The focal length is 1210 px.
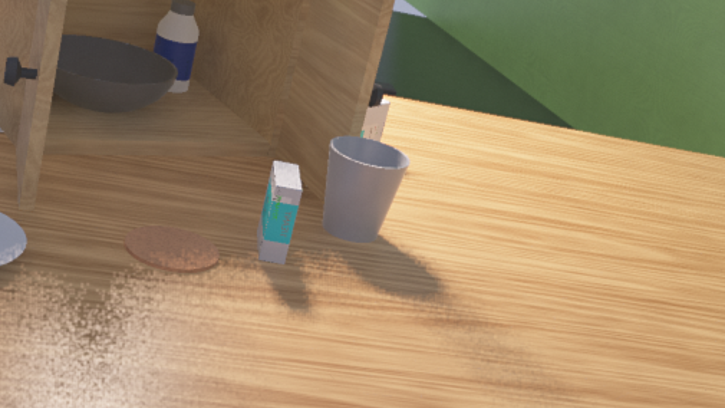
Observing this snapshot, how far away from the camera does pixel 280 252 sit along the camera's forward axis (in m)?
1.166

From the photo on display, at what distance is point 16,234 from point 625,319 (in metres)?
0.614

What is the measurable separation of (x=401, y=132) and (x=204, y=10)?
12.36 inches

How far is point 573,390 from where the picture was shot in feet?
3.543

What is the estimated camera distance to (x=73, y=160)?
128.5cm

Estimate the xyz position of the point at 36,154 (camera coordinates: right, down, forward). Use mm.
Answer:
(-302, -46, 1115)

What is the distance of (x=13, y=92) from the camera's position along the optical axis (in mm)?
1280

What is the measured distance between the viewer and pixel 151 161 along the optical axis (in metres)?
1.335

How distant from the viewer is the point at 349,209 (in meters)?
1.247

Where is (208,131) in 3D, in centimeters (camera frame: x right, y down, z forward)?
(-18.1, -8.5, 141.7)

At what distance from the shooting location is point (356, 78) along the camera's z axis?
1283 millimetres

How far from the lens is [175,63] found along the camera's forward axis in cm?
150.4

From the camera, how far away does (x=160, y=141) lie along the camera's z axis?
53.10 inches

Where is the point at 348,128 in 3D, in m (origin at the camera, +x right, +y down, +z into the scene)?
(-0.015, -0.081, 1.296)
